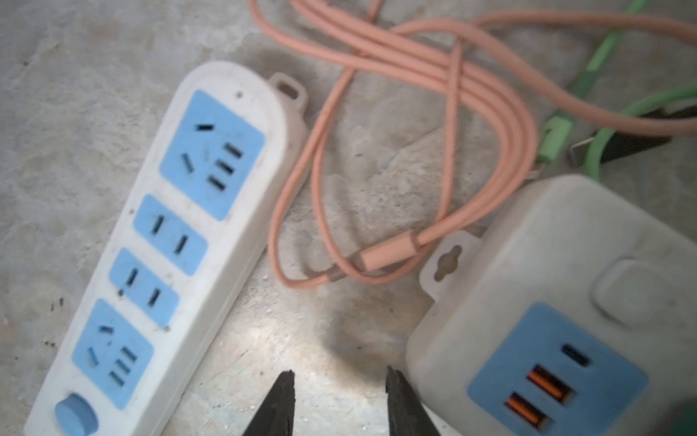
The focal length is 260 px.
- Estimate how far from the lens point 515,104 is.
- 9.8 centimetres
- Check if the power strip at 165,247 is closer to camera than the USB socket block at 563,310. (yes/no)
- no
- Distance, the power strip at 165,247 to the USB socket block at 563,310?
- 13.4 centimetres
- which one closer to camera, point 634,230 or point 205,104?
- point 634,230
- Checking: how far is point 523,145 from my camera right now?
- 9.5 centimetres
